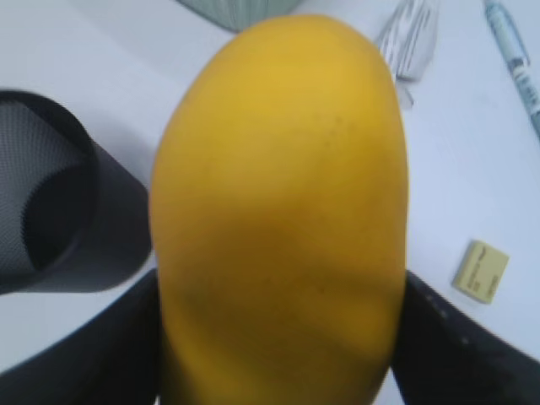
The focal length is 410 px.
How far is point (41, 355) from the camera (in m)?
0.076
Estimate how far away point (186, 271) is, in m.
0.084
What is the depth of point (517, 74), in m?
0.281
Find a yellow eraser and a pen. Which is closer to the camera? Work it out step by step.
Yellow eraser: pixel (481, 273), depth ~ 24.5 cm
Pen: pixel (499, 18), depth ~ 28.4 cm
Compare the depths: 24.5 < 28.4
Answer: yellow eraser
